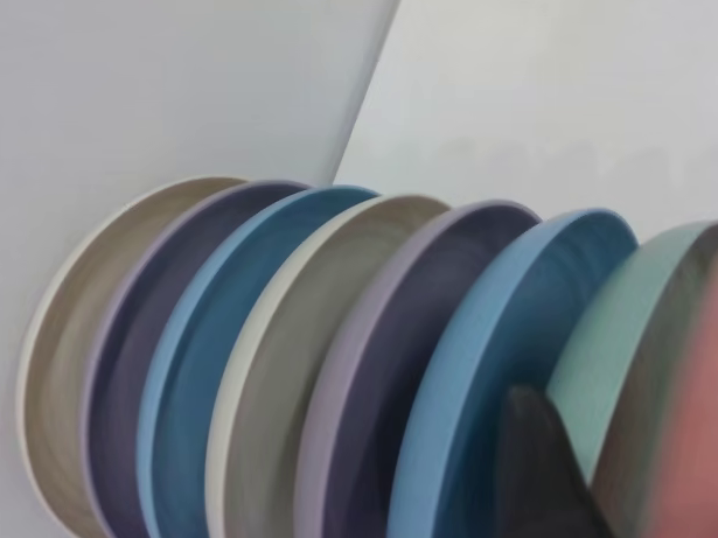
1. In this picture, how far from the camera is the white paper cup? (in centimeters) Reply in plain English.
There isn't a white paper cup in this view.
